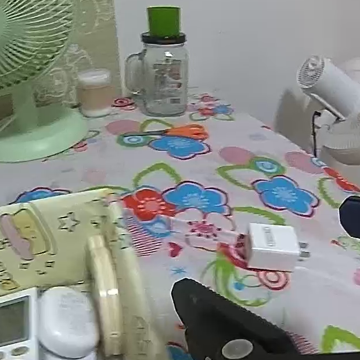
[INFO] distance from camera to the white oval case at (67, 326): 21 cm
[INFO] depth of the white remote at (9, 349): 20 cm
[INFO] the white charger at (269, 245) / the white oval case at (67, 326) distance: 19 cm
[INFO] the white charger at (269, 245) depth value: 31 cm
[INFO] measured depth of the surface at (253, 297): 29 cm
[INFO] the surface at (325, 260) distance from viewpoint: 33 cm
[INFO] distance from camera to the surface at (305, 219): 38 cm
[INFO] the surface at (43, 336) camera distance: 20 cm
